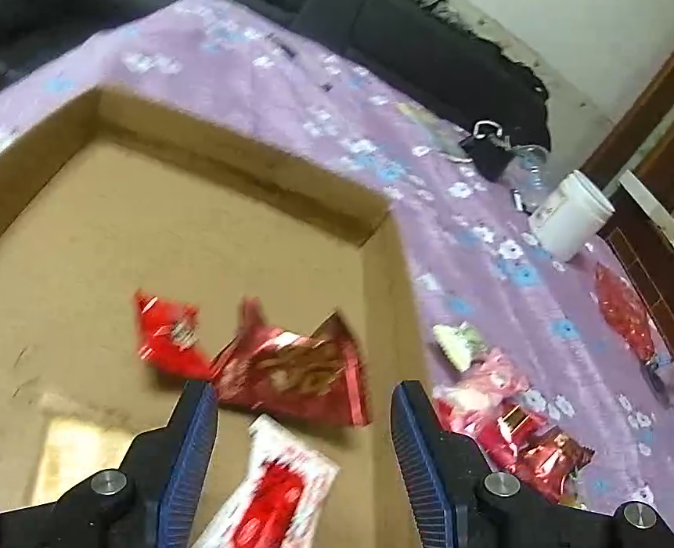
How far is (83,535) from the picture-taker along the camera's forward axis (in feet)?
0.195

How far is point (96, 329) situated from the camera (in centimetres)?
18.6

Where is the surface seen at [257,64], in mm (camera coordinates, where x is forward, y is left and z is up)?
(511, 88, 240)

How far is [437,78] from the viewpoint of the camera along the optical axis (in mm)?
1540

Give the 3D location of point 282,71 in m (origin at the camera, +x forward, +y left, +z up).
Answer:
(0.544, 0.062, 0.243)

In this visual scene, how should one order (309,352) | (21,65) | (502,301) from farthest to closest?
(21,65) > (502,301) > (309,352)

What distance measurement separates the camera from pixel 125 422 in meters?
0.166

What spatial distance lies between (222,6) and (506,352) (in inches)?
23.45

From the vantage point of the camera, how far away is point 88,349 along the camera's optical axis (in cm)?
17.7

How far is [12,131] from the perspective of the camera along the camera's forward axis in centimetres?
22.5

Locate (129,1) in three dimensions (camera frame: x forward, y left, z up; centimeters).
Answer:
(115.2, 58.9, 80.1)

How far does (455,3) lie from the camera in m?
1.563

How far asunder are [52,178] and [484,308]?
1.118 ft

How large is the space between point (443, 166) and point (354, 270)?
1.047 ft

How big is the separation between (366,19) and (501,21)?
596mm

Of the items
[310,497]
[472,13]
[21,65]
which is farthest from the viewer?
[472,13]

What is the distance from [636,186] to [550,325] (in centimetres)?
129.1

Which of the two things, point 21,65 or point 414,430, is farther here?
point 21,65

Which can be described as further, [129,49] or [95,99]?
[129,49]

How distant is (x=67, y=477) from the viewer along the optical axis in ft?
0.411

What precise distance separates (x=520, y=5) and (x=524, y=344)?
168.3 centimetres

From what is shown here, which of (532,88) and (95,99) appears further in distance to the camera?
(532,88)

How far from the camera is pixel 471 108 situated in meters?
1.608
